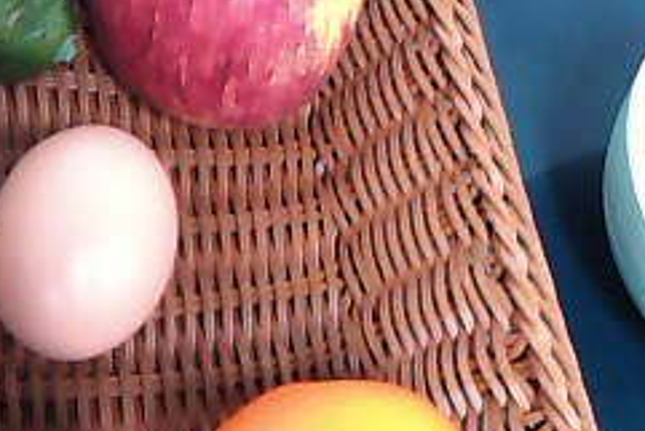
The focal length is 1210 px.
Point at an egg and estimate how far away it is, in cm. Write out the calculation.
Pixel: (81, 239)
Edges: (81, 127), (81, 357)
Apparent size = 357 - 127 = 230 px
Physical size ≈ 5.6 cm
Depth = focal length · physical size / apparent size = 1210 · 5.6 / 230 = 29.5 cm
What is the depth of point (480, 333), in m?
0.32
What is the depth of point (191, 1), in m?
0.30
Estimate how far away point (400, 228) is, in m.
0.34
